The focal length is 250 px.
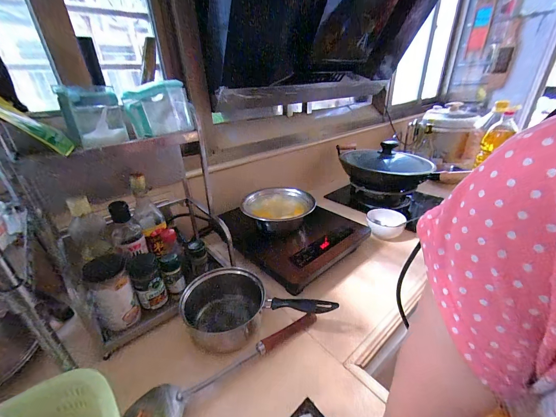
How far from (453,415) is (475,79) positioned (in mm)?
2470

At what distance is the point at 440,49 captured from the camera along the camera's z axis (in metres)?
1.578

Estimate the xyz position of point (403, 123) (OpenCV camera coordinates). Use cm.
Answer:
(73.2, -49.7, 146.3)

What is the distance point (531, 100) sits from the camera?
5.273ft

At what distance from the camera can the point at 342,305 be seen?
55.6cm

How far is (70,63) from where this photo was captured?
512 millimetres

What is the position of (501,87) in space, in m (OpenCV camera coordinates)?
(1.429, -0.774, 1.604)

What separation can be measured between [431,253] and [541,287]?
2.48 inches

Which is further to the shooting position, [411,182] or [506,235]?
[411,182]

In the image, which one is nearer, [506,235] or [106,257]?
[506,235]

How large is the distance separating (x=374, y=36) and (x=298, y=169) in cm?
52.6

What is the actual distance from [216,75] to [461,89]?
6.586 ft

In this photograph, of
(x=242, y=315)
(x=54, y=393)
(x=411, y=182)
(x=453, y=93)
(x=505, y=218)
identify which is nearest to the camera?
(x=505, y=218)

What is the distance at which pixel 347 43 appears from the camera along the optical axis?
0.758 metres

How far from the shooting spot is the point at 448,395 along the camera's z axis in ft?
0.685

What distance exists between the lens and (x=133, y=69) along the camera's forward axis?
0.673 metres

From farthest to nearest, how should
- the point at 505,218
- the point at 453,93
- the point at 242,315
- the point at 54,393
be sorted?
the point at 453,93 → the point at 242,315 → the point at 54,393 → the point at 505,218

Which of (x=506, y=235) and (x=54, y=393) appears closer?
(x=506, y=235)

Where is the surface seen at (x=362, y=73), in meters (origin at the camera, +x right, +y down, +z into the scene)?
(0.345, -0.551, 1.020)

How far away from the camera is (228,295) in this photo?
22.72 inches

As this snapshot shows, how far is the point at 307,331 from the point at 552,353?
40.2cm

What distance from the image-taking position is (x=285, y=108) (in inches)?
39.04

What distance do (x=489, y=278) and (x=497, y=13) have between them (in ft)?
7.211
